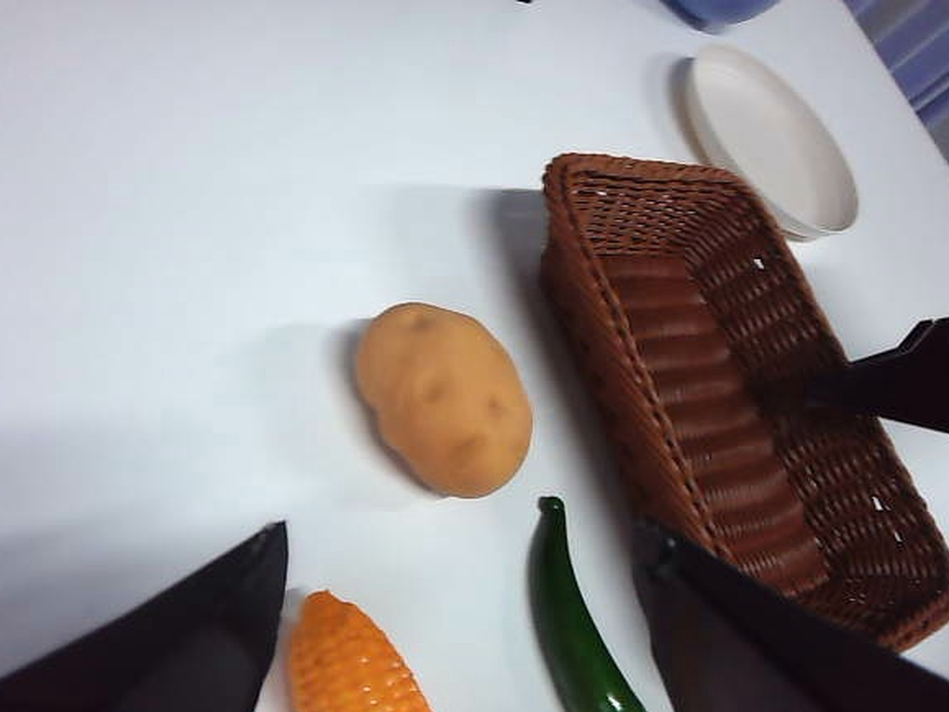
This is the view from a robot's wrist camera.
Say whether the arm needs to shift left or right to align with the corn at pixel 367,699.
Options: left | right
left
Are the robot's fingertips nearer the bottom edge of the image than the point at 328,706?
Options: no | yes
no
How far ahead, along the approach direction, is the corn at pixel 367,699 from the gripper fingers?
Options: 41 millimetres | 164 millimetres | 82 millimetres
82 millimetres
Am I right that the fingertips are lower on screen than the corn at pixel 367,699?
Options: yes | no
no
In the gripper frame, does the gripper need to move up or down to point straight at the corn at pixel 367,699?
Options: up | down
down
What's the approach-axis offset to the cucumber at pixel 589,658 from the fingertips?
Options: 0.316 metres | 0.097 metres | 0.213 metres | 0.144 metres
0.144 metres
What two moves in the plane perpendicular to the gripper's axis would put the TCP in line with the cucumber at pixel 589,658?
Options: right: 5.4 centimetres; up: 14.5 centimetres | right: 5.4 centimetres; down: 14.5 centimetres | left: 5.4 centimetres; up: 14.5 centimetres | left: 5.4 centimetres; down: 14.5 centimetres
right: 5.4 centimetres; down: 14.5 centimetres
